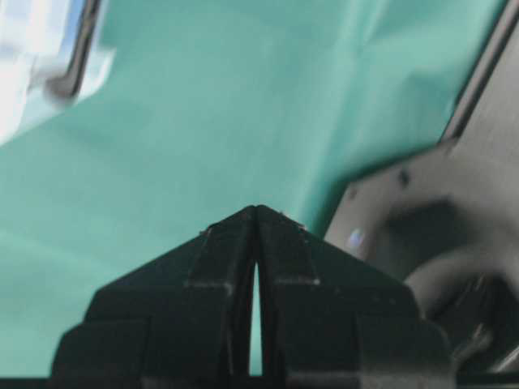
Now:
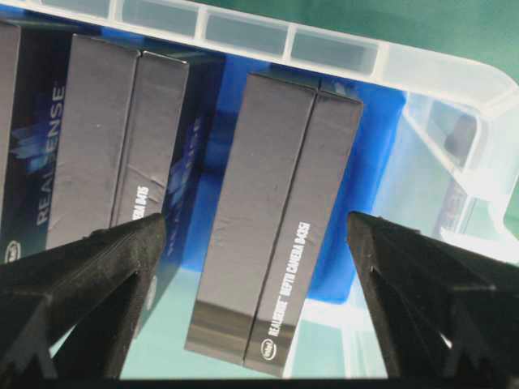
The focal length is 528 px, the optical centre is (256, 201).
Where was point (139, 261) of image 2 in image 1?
on the gripper
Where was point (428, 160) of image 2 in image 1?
out of view
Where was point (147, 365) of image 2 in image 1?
out of view
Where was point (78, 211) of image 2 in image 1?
out of view
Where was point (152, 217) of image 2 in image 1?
on the gripper
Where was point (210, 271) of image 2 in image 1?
out of view
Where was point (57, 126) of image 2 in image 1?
out of view
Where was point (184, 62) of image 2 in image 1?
out of view
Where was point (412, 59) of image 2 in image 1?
out of view
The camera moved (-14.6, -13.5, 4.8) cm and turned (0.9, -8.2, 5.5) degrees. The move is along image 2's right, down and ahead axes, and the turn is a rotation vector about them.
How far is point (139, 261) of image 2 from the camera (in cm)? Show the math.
Match in image 1: it moves with the camera, so can't triangulate
Depth ≈ 14.4 cm
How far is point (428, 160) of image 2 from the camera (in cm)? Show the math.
Match in image 1: out of view, so can't triangulate
Depth ≈ 22.5 cm
